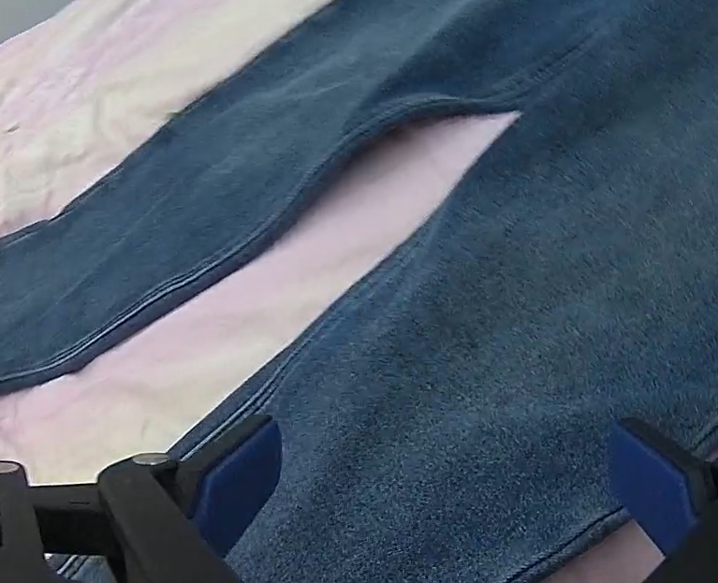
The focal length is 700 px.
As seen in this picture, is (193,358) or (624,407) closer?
(624,407)

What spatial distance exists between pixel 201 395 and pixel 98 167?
0.314 meters

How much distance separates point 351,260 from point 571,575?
0.230 meters

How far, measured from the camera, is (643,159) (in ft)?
1.182

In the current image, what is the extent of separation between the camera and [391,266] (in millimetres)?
407

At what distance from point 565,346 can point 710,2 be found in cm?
22.8

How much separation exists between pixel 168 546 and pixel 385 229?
1.196 ft

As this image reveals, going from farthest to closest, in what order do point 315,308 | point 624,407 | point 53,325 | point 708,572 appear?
point 53,325 → point 315,308 → point 624,407 → point 708,572

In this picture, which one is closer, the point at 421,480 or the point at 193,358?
the point at 421,480

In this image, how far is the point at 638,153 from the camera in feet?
1.194

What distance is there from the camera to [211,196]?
0.531 m

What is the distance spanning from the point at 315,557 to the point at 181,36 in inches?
23.11

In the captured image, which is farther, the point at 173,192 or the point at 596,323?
the point at 173,192

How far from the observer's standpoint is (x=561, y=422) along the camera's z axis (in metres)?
0.313

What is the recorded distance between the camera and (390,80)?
0.469 meters

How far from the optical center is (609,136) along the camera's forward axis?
374mm

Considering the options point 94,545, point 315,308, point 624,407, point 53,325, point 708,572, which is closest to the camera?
point 708,572

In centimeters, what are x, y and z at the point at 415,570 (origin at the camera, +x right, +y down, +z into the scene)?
(2.4, 13.2, 31.2)

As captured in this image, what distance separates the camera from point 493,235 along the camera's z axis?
0.370 metres

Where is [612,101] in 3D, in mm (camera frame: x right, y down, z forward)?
(145, -110, 373)

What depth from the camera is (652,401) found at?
0.298 m

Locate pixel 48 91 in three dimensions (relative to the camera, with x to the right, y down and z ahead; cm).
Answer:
(-41.3, -25.4, 82.7)

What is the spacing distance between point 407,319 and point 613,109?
16.9 cm
